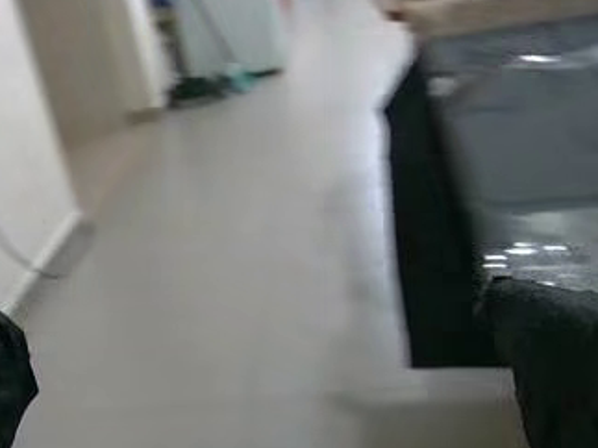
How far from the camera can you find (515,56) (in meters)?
0.842

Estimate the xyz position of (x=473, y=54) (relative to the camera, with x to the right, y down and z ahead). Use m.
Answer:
(0.191, -0.188, 0.867)

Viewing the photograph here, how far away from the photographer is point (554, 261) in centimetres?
43.8

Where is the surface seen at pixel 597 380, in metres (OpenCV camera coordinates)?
(0.031, 0.017, 0.082)

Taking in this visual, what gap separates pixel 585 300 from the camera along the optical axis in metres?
0.092

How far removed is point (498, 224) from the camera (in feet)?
1.616

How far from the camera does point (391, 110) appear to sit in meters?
1.014

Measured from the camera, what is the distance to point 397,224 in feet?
3.377

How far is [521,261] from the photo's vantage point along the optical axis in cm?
44.4

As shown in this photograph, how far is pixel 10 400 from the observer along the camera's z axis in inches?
3.63

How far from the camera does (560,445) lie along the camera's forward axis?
8.9 cm
